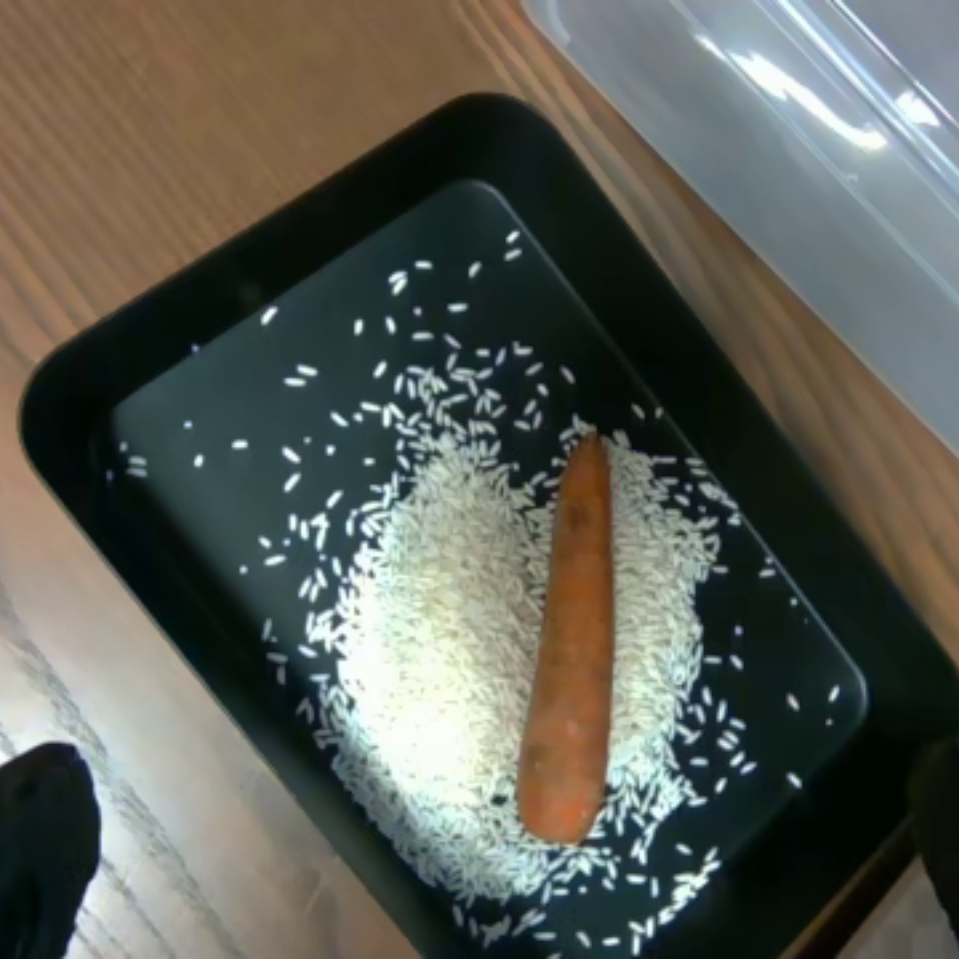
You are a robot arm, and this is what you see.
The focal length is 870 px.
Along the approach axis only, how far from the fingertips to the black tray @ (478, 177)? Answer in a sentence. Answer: Moving straight along its axis, the tool tip reaches the level of the black tray @ (478, 177) after 0.250m.
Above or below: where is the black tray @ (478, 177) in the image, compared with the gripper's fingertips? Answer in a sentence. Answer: In the image, the black tray @ (478, 177) is above the gripper's fingertips.
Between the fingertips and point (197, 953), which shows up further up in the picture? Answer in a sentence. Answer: In the picture, the fingertips appear further up.
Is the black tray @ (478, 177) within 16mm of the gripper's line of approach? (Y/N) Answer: N
